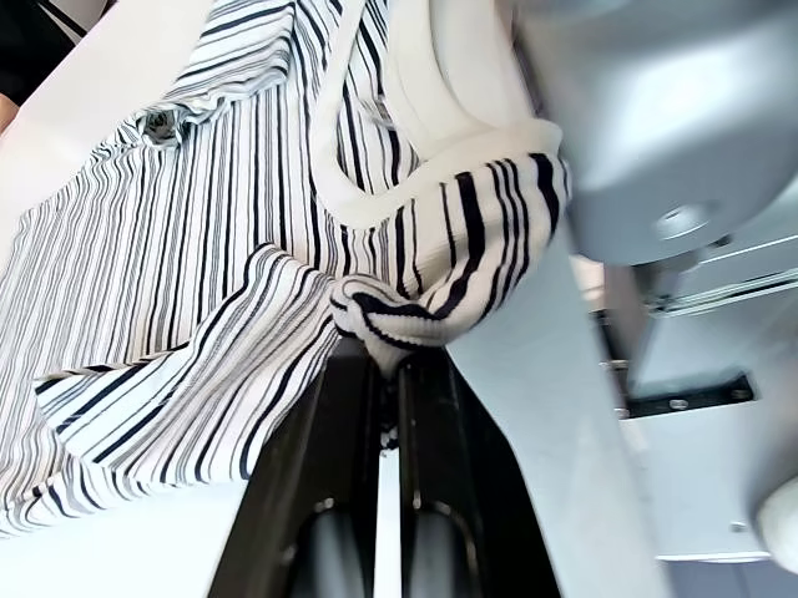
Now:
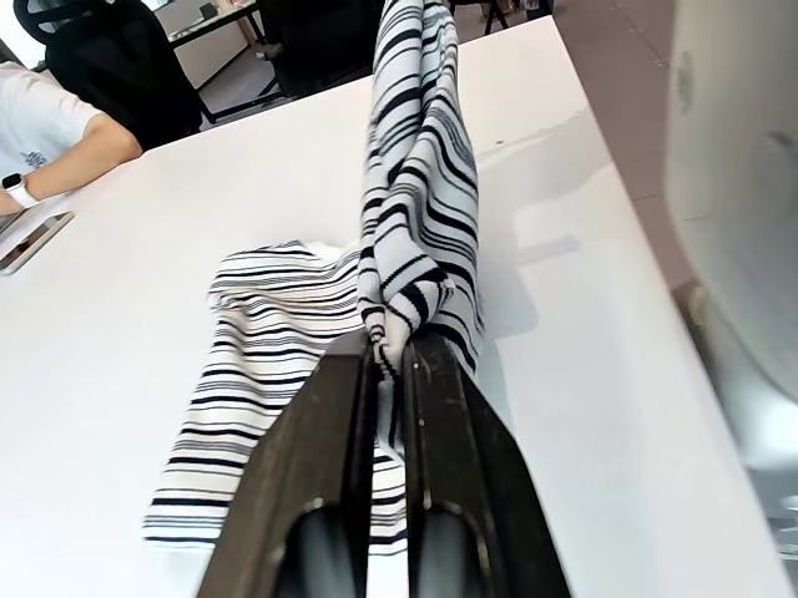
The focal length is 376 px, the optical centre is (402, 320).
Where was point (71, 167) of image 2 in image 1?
out of view
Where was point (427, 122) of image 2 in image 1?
moved
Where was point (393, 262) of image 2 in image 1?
moved
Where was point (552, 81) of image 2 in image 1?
out of view
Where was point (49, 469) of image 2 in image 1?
out of view
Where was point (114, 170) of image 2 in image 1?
out of view
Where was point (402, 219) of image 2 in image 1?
moved
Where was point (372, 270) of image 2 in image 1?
moved
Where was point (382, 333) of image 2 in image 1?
moved
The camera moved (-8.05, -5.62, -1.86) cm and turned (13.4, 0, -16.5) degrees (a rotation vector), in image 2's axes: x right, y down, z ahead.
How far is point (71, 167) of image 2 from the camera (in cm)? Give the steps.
Match in image 1: out of view, so can't triangulate
Estimated depth ≈ 75.1 cm
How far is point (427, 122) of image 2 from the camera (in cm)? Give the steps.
Match in image 1: it moved, so can't triangulate
Estimated depth ≈ 12.4 cm
